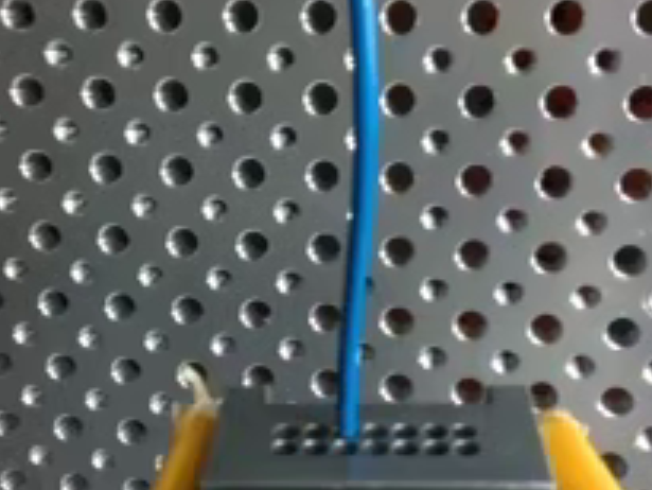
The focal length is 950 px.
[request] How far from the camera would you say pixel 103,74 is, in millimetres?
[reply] 259 millimetres
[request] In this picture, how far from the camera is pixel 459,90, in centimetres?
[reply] 24.2 centimetres
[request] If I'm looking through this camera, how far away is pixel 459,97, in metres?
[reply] 0.243 metres
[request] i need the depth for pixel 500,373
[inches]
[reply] 10.3 inches
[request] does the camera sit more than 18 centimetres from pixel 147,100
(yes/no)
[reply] Yes
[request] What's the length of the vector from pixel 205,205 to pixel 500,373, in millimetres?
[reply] 94 millimetres
